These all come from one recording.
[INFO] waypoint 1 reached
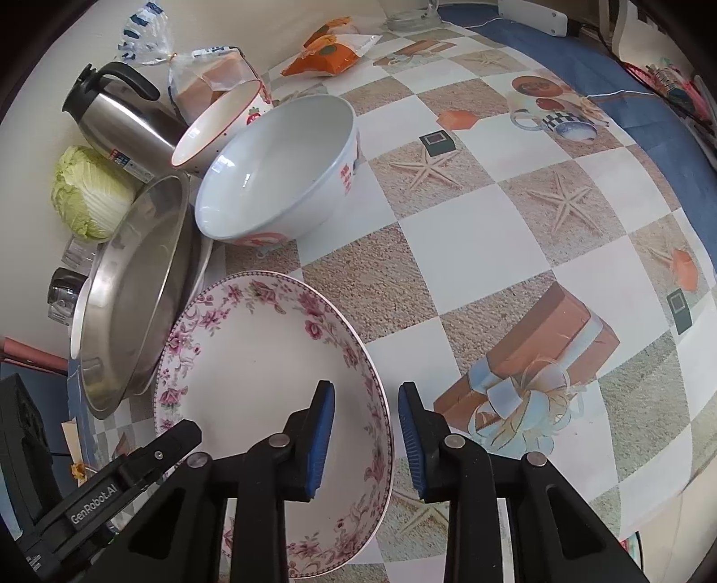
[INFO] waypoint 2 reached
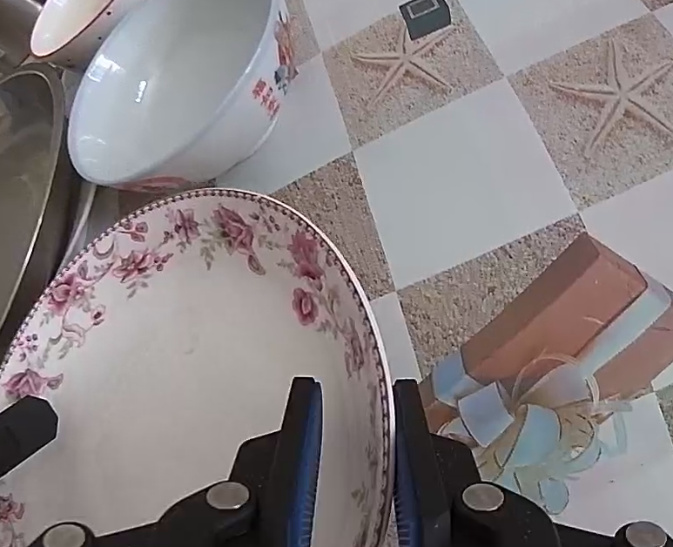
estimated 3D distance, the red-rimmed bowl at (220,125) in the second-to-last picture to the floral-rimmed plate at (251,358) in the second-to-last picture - 26 centimetres.
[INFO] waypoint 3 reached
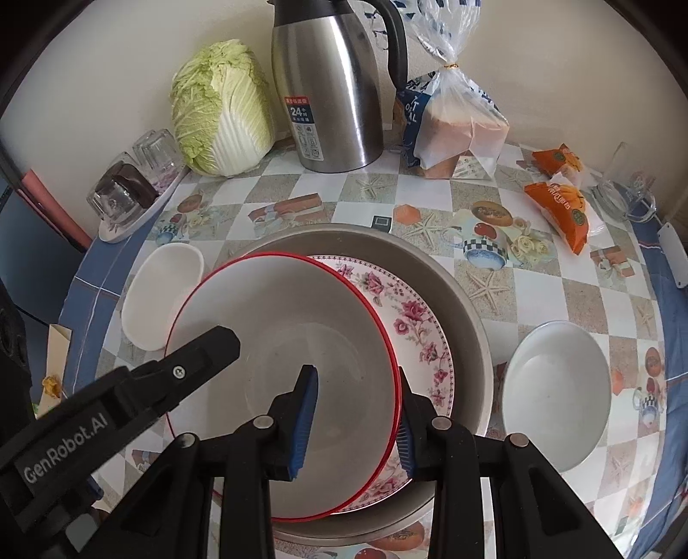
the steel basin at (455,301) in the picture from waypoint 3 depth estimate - 17 centimetres.
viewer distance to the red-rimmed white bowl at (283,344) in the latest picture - 16 centimetres.
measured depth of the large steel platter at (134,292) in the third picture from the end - 21 centimetres.
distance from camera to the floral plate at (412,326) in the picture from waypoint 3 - 18 centimetres.
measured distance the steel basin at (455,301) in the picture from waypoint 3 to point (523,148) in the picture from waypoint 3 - 36 centimetres.
